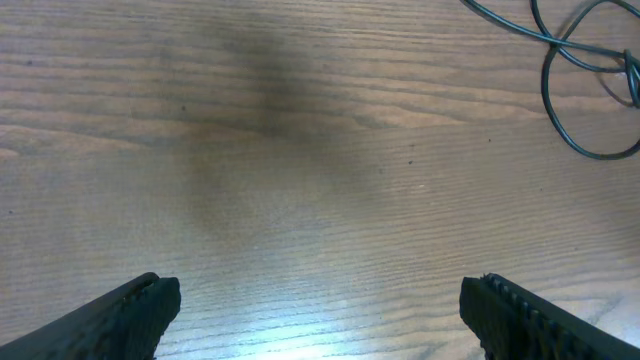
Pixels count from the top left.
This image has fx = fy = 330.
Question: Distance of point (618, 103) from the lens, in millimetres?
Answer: 344 mm

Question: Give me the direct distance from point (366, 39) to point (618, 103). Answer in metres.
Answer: 0.286 m

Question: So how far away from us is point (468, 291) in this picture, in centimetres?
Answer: 9.3 cm

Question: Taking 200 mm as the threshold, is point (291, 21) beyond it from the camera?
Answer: yes

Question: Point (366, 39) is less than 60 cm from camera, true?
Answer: yes

